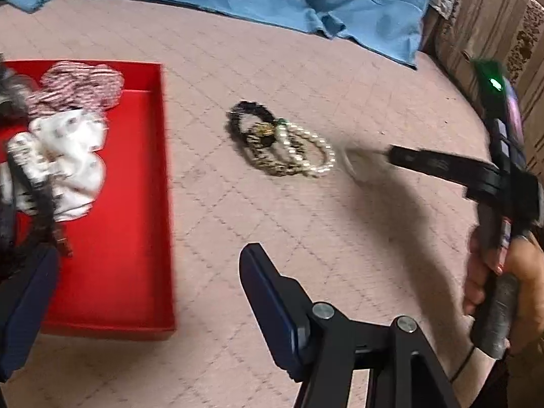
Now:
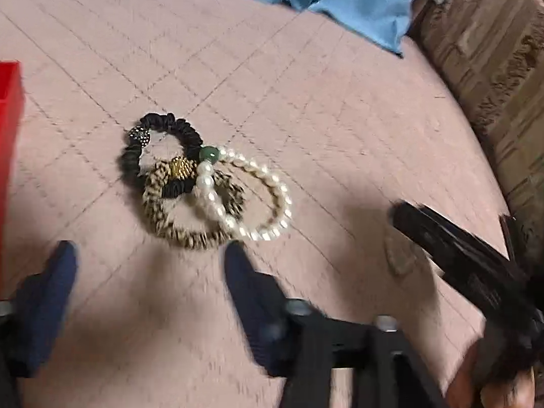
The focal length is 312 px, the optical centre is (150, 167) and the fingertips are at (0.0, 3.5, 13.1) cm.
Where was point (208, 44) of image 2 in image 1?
[269, 63]
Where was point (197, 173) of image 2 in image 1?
[276, 132]
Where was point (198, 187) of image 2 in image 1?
[277, 141]
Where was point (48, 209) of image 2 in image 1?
[189, 151]
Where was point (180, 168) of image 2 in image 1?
[266, 129]
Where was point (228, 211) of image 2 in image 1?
[297, 154]
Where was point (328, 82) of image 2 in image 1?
[356, 87]
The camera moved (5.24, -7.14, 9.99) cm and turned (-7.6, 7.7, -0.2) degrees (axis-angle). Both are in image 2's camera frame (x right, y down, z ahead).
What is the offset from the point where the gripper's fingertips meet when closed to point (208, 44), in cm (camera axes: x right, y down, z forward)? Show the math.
In image 1: (269, 63)
Lens distortion: too large to triangulate
Depth by eye ≈ 26.6 cm
Right of the camera ≈ 5.3 cm
Down from the camera ≈ -11.2 cm
From the fingertips = (right, down, depth) - fingertips = (5.3, -11.2, 26.6) - (0.0, 3.5, 13.1) = (5.3, -14.7, 13.5) cm
Is that point where the fingertips would close? no
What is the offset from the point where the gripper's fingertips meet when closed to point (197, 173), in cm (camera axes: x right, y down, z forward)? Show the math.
In image 1: (276, 132)
Lens distortion: small
Without the rotation = (276, 132) rotated by (7.6, -7.7, 0.2) degrees = (232, 92)
Shift in y = 92 - 173 = -81 px
Pixels from centre = 92 - 167 = -75 px
Depth = (focal length · move down - pixels from centre · move ahead) / shift = (312 · (-7.14) - (-75) · 9.99) / (-81) = (-2227.68 - (-749.25)) / (-81) = -1478.43 / (-81) = 18.3 cm
Right of the camera = (x - centre x) · depth / focal length = (197 - 150) · 18.3 / 312 = 2.8 cm
Down from the camera = (y - centre y) · depth / focal length = (173 - 167) · 18.3 / 312 = 0.4 cm
From the fingertips = (right, down, depth) - fingertips = (2.8, 0.4, 18.3) - (0.0, 3.5, 13.1) = (2.8, -3.1, 5.2) cm
Is that point where the fingertips would close? no
